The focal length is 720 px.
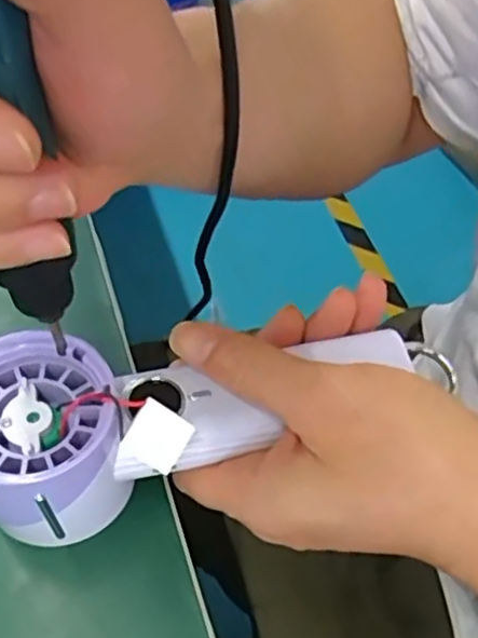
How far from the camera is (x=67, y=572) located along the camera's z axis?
268mm

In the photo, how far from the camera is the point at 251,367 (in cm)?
25.4

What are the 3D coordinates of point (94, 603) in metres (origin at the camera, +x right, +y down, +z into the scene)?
(-0.055, 0.109, 0.262)

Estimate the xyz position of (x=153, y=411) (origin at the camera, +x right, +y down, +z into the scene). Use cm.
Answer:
(-3.0, 3.3, 24.6)

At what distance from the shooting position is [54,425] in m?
0.253

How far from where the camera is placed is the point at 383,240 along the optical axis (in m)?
0.614

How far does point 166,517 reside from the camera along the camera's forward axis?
0.281m

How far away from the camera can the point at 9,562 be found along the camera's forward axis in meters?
0.268

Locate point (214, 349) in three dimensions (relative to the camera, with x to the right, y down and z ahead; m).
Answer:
(-0.009, 0.012, 0.264)

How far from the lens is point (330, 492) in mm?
228

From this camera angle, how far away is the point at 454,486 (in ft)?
0.737

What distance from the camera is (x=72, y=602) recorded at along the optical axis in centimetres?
26.1
